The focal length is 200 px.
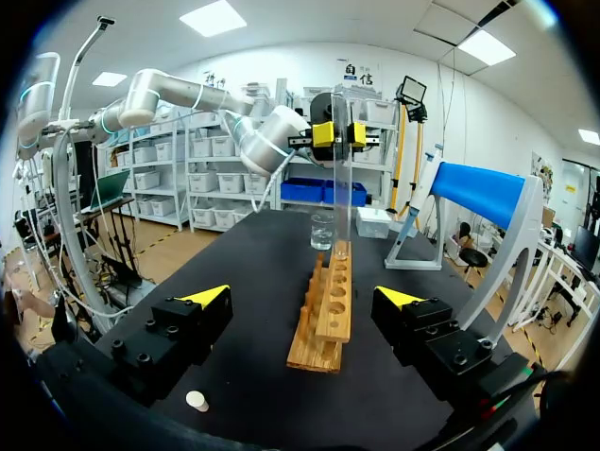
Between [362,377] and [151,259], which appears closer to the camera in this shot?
[362,377]

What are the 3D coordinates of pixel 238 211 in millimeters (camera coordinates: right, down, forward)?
(-718, -164, 2255)

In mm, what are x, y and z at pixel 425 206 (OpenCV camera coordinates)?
(1673, -242, 2272)

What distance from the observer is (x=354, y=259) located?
49.2 cm

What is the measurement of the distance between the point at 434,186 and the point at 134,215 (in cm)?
391.9

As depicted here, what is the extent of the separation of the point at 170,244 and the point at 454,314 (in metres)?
2.565

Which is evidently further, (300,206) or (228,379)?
(300,206)

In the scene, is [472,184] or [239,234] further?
[239,234]

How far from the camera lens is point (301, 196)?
6.404ft

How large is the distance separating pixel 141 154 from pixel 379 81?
3482 millimetres

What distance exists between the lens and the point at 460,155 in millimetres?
1956

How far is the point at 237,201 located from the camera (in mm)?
2515

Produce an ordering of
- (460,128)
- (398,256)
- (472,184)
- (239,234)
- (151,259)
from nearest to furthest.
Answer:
(472,184)
(398,256)
(239,234)
(151,259)
(460,128)

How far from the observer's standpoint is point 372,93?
193.2 centimetres

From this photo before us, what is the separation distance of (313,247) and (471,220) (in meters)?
2.907

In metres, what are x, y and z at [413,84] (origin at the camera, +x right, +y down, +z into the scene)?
(0.996, -1.233, 1.213)

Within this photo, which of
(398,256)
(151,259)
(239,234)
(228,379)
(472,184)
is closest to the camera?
(228,379)

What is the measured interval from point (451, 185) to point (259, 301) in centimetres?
40.0

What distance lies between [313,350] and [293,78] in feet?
8.925

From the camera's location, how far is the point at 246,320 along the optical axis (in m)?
0.288

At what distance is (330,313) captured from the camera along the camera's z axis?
8.08 inches

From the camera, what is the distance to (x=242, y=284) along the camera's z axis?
14.94 inches

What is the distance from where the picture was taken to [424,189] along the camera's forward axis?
34.0cm
